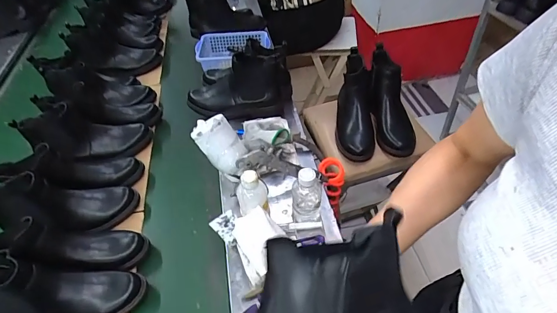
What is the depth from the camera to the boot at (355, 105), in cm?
91.6
